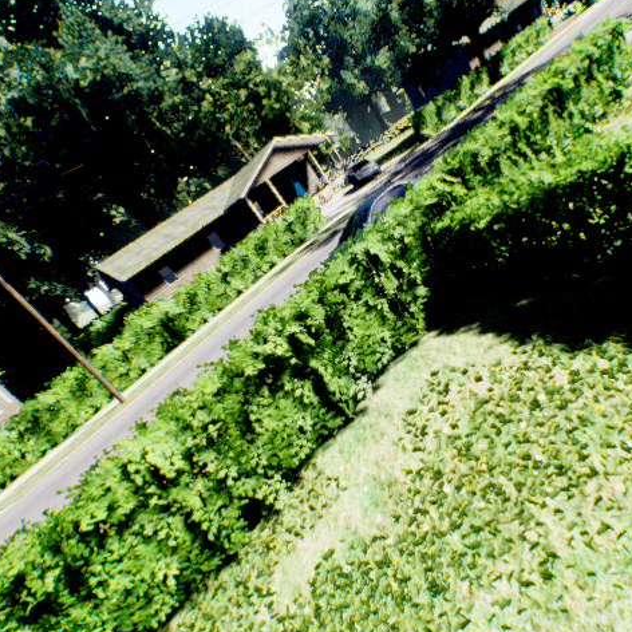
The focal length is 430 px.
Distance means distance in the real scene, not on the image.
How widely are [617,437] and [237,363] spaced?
4489 mm

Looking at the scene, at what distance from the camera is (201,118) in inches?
2067

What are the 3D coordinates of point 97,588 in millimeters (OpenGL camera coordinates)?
(-2354, -2971, -5071)

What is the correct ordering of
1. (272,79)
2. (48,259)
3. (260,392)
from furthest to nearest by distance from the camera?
(272,79)
(48,259)
(260,392)

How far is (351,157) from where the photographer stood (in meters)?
61.2

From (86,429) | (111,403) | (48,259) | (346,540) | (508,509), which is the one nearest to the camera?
(508,509)

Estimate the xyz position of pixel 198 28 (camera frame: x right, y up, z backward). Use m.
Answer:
(-13.08, 32.88, -49.49)

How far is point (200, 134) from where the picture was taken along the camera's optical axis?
175 feet

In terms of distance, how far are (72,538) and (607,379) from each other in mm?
6003

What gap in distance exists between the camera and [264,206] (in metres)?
40.8

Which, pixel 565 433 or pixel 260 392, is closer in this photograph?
pixel 565 433

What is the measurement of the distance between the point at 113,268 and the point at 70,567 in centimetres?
3535

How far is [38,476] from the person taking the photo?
17.2 m

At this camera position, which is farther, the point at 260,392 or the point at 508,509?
the point at 260,392

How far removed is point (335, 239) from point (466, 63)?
3977 centimetres

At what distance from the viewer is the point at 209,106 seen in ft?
170

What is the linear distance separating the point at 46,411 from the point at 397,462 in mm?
19140

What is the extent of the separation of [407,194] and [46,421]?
18.7 meters

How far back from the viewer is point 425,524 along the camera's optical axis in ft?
14.5

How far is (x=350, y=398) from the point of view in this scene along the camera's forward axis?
6832mm

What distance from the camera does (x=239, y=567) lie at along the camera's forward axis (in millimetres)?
5801

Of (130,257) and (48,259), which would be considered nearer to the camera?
(130,257)

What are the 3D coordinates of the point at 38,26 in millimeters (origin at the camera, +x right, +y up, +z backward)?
(-31041, 32924, -50950)
